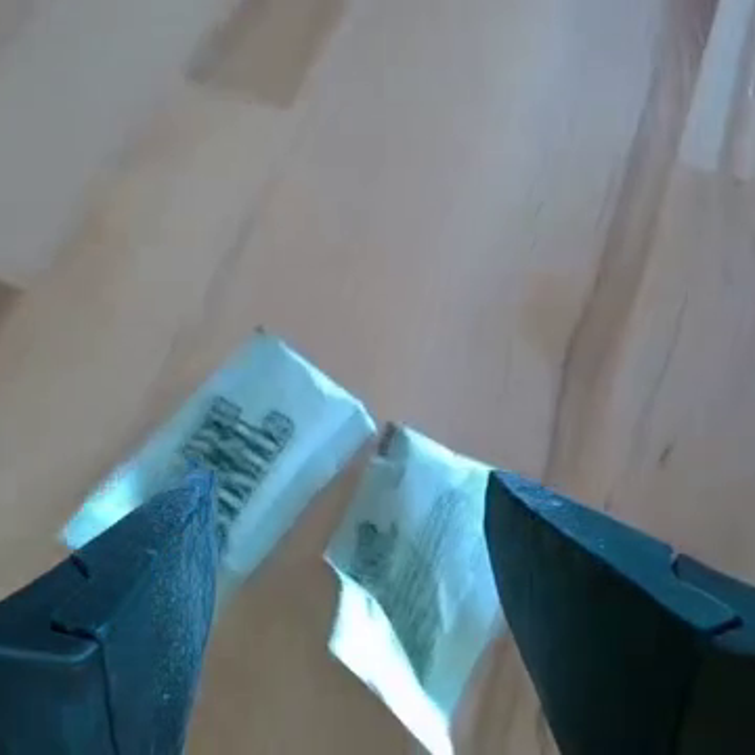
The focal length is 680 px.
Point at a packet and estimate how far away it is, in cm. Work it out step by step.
Pixel: (418, 626)
Edges: (373, 690), (465, 458)
Apparent span = sqrt((465 - 373)^2 + (690 - 458)^2) = 250 px
Real span: about 5.0 cm
Depth = focal length * real span / apparent span = 680 * 5.0 / 250 = 13.6 cm
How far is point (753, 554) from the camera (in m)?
0.136
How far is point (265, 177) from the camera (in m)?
0.175
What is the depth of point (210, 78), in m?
0.188
